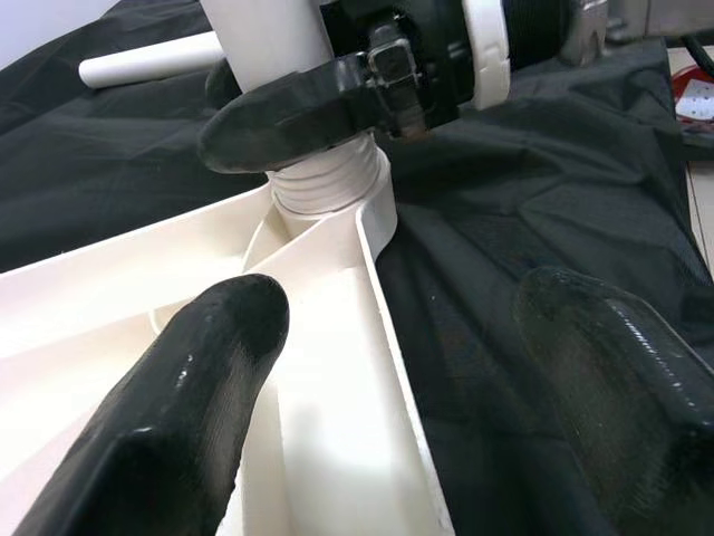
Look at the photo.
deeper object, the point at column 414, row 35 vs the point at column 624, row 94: the point at column 624, row 94
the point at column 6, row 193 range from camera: 28.6 cm
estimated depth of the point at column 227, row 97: 16.8 cm
